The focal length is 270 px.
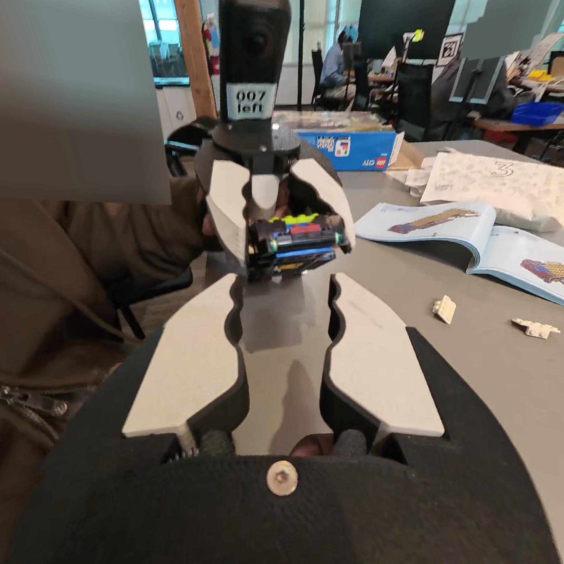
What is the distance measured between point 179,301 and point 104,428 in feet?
4.57

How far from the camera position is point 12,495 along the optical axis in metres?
0.14

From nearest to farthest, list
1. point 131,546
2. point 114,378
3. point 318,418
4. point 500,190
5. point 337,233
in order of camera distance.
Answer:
point 131,546
point 114,378
point 337,233
point 318,418
point 500,190

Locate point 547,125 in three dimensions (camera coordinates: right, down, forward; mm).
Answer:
(1859, -1093, 1867)

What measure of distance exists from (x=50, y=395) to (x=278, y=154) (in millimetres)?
235

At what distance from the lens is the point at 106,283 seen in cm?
33.7

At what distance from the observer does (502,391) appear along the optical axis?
203mm

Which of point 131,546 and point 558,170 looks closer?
point 131,546

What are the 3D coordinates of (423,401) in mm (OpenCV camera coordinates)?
(36, 30, 65)

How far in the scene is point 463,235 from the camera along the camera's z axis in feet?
1.03

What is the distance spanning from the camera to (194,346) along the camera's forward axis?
3.31 inches

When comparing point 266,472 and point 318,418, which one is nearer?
point 266,472

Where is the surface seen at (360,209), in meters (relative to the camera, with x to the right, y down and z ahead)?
(0.135, -0.124, 0.457)

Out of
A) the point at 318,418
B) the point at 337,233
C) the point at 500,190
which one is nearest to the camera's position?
the point at 337,233

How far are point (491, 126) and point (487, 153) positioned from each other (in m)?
1.71

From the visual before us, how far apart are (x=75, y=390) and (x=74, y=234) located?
18.6 centimetres

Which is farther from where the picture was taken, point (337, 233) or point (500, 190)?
point (500, 190)

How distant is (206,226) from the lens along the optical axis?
9.47 inches

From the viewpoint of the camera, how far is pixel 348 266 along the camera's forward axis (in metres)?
0.33

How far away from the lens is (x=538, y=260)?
316mm

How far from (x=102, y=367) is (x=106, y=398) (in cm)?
18.7

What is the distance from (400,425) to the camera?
0.199 ft

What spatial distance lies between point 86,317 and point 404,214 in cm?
43.3
